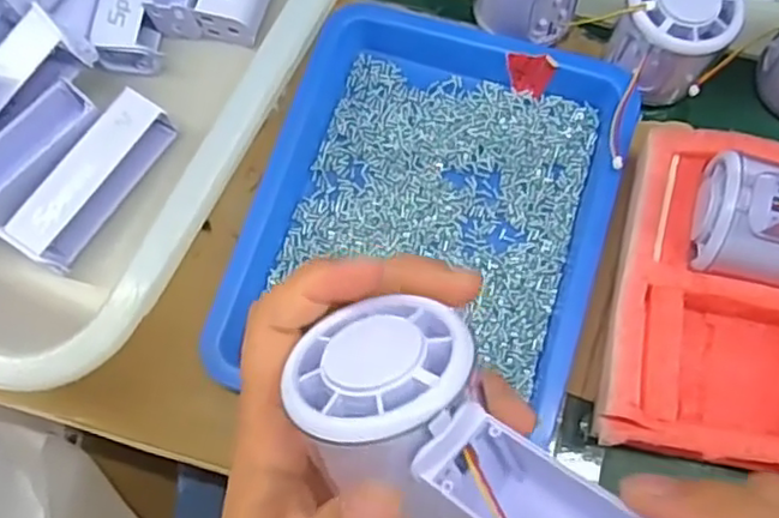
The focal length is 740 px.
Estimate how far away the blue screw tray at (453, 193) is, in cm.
38.0
